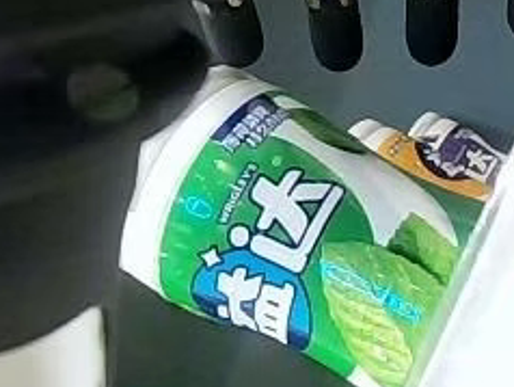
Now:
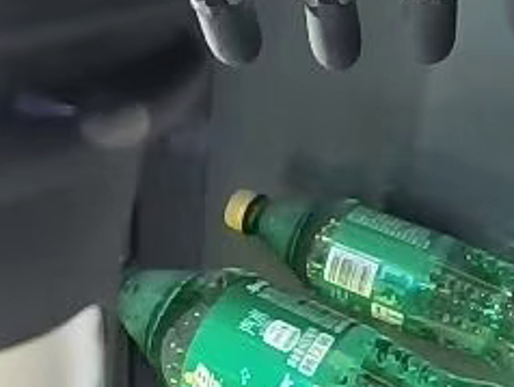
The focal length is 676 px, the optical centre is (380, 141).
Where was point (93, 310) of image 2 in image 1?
on the gripper
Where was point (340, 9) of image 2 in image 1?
on the gripper
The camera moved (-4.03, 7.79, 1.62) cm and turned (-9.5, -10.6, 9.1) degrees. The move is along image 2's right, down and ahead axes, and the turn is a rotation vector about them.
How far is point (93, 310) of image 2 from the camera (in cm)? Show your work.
Same point in image 1: it moves with the camera, so can't triangulate
Estimated depth ≈ 6.3 cm
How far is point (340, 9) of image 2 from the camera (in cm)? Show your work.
Same point in image 1: it moves with the camera, so can't triangulate
Estimated depth ≈ 16.9 cm
